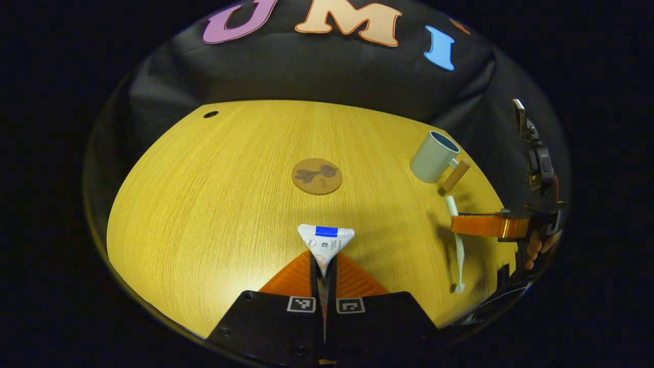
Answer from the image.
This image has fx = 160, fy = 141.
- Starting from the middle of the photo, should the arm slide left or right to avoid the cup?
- left
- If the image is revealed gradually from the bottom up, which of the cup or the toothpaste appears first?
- the toothpaste
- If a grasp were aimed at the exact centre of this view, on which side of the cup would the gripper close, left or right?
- left
